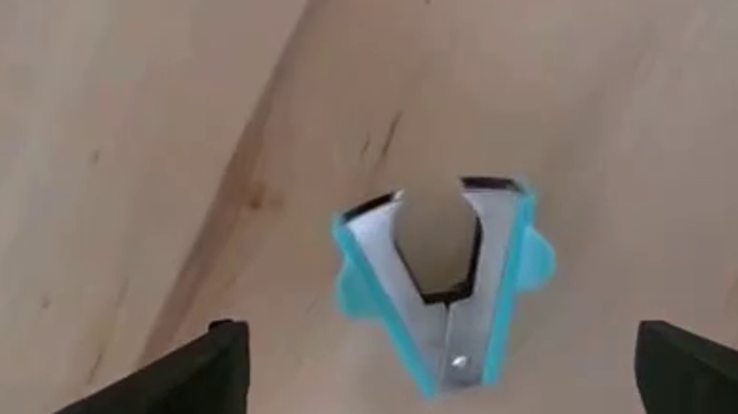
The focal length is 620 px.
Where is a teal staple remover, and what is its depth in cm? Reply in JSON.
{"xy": [447, 327], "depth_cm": 14.8}
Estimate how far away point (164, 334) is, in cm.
16.3
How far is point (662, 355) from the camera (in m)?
0.098
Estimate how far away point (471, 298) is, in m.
0.143
